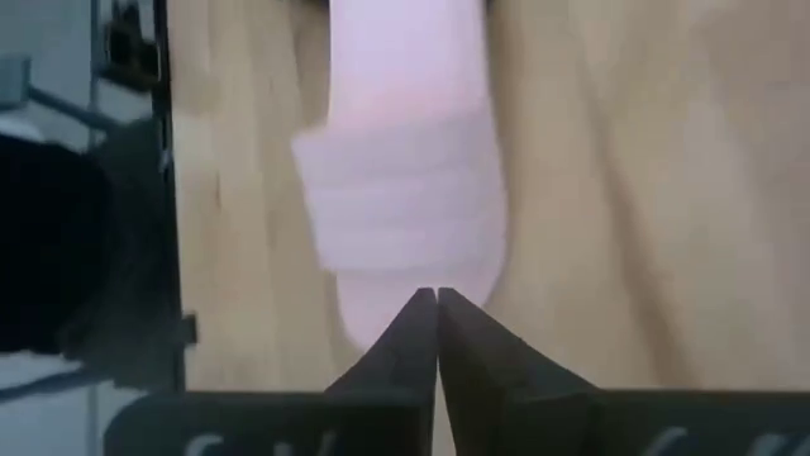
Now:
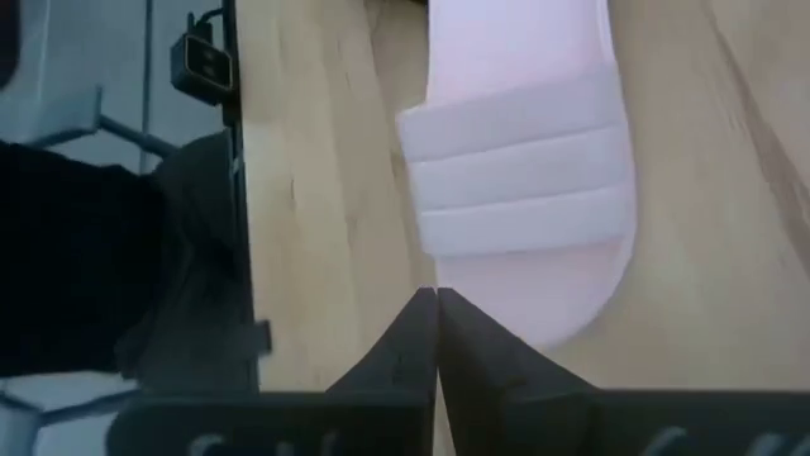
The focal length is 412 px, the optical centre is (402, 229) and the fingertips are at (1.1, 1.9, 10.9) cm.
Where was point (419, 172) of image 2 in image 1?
[315, 197]
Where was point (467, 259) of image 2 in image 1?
[363, 272]
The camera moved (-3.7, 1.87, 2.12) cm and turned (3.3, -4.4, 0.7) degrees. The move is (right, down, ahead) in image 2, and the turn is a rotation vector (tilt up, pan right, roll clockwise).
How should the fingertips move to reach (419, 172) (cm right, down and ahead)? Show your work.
In image 1: (315, 197)
Lens distortion: small
Without the rotation = (315, 197) rotated by (-3.3, 4.4, -0.7) degrees = (348, 222)
Shift in x = 348 - 419 = -71 px
Pixels from centre = 348 - 402 = -54 px
Depth = (focal length * move right - pixels from centre * move ahead) / shift = (412 * (-3.7) - (-54) * 2.12) / (-71) = (-1524.4 - (-114.48)) / (-71) = -1409.92 / (-71) = 19.9 cm
Right of the camera = (x - centre x) * depth / focal length = (419 - 402) * 19.9 / 412 = 0.8 cm
Down from the camera = (y - centre y) * depth / focal length = (172 - 229) * 19.9 / 412 = -2.8 cm
From the fingertips = (right, down, depth) - fingertips = (0.8, -2.8, 19.9) - (1.1, 1.9, 10.9) = (-0.3, -4.7, 9.0) cm
Between the fingers? no
